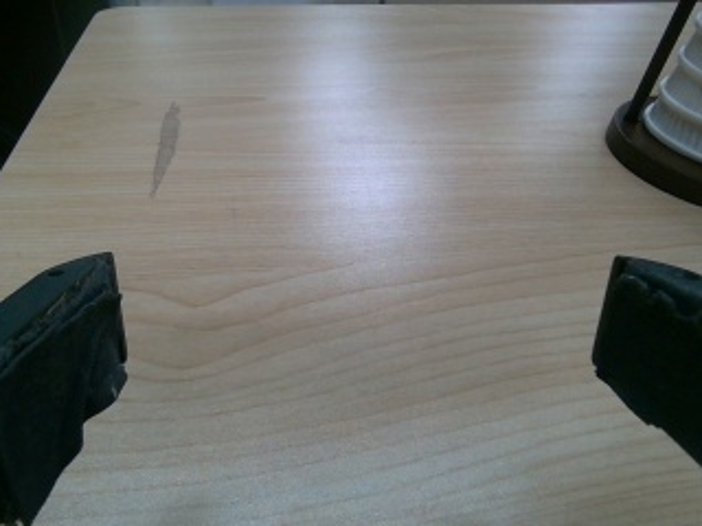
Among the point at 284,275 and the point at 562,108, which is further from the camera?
the point at 562,108

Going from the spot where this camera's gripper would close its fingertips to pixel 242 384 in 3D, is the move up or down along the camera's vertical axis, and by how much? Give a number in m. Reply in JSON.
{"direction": "down", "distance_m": 0.034}

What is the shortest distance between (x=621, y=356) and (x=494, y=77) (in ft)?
0.920

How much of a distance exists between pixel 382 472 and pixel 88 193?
167mm

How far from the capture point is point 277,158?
0.232 m

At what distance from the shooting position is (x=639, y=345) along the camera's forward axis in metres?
0.086

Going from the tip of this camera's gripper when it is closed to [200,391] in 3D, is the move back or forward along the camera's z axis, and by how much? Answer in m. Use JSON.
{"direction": "forward", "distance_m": 0.024}

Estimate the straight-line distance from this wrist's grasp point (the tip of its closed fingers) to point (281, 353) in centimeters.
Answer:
5.0

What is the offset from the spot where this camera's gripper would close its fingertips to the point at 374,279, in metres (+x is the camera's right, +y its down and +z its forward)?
(0.008, 0.004, 0.065)

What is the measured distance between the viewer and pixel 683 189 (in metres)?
0.231

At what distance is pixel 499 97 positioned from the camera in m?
0.304

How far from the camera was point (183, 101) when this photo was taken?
0.270 metres

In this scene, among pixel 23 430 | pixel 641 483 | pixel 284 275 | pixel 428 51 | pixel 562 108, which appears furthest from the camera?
pixel 428 51

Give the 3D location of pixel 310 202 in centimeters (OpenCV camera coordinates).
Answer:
(-1.8, -2.6, 20.8)

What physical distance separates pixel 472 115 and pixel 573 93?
83 millimetres

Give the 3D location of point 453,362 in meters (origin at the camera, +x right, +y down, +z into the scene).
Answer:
(0.032, 0.031, 0.153)

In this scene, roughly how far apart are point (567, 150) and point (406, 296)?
14.9cm

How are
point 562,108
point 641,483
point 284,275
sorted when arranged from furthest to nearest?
point 562,108 > point 284,275 > point 641,483

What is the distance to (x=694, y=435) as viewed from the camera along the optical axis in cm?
7.9

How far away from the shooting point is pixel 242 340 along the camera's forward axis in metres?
0.150

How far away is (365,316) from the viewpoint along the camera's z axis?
163 millimetres

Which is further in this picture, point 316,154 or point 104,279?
point 316,154

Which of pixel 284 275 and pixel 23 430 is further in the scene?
pixel 284 275

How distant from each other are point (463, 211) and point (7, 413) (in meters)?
0.187

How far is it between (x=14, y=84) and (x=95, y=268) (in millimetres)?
1201

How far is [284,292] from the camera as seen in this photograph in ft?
0.549

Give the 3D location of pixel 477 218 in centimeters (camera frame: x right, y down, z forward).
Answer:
(5.4, -1.9, 21.0)
